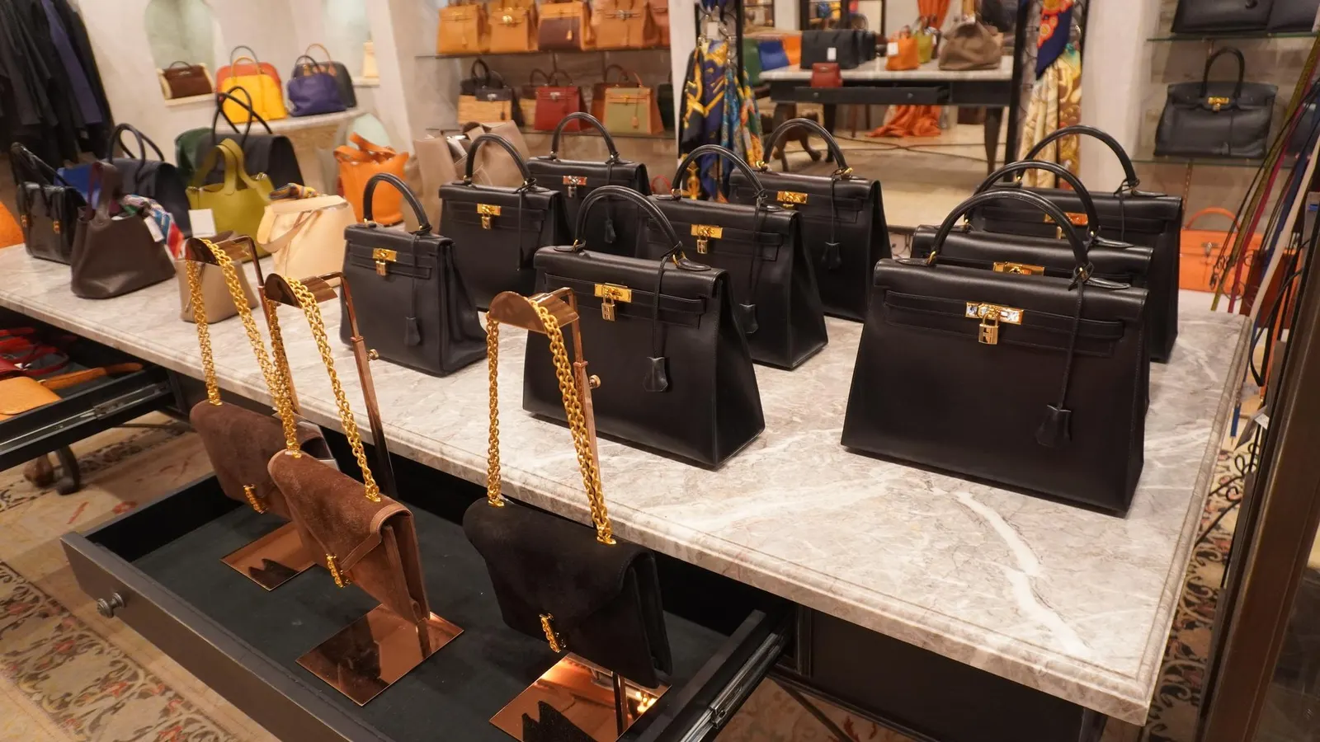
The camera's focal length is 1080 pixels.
How far is the polished metal base plate at (580, 702) from me, looking through this camera?
1.11 meters.

Compare the depth of the copper display stand at (382, 626) and the black kelly bag at (1003, 371); which is closer to the camera?
The black kelly bag.

Which is farther out, the black leather handbag at (569, 559) or point (727, 463)?
Point (727, 463).

For this image, determine the depth of the brown leather handbag at (349, 503).
1.11 meters.

